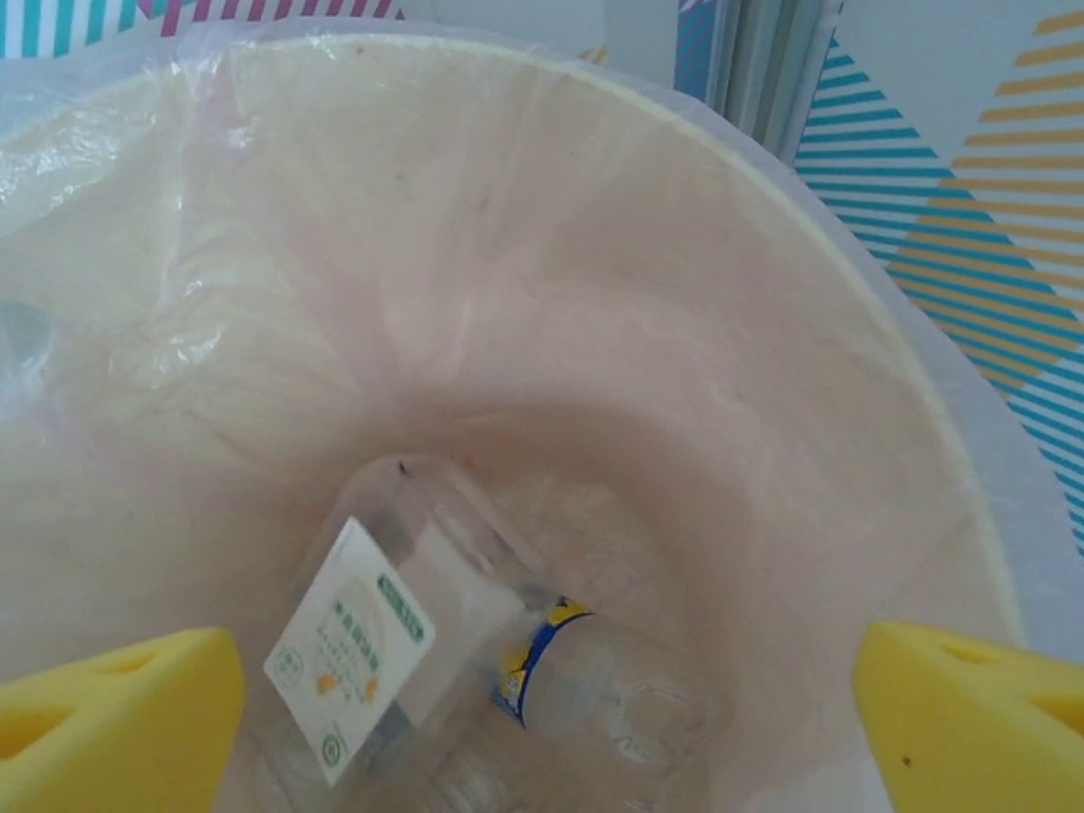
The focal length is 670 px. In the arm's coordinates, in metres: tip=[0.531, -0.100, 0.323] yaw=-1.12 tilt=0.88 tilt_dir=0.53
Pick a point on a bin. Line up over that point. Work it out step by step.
Bin: at (847, 339)
Where the gripper would land: (594, 687)
Error right in the picture ≈ 0.055 m
Error up in the picture ≈ 0.054 m
Picture right, in the arm's axes = (cos(yaw), sin(yaw)) = (cos(-1.12), sin(-1.12)) = (0.436, -0.900)
Picture up, in the arm's axes = (-sin(yaw), cos(yaw)) = (0.900, 0.436)
Move = error right * picture right + error up * picture up = 0.055 * (0.436, -0.900) + 0.054 * (0.900, 0.436) = (0.073, -0.026) m
Goal = tip + move = (0.531, -0.100) + (0.073, -0.026) = (0.604, -0.126) m
Distance to move = sqrt(0.073^2 + (-0.026)^2) = 0.077 m
Lined up to begin with (within 0.02 m)? 0.077 >= 0.02, so no
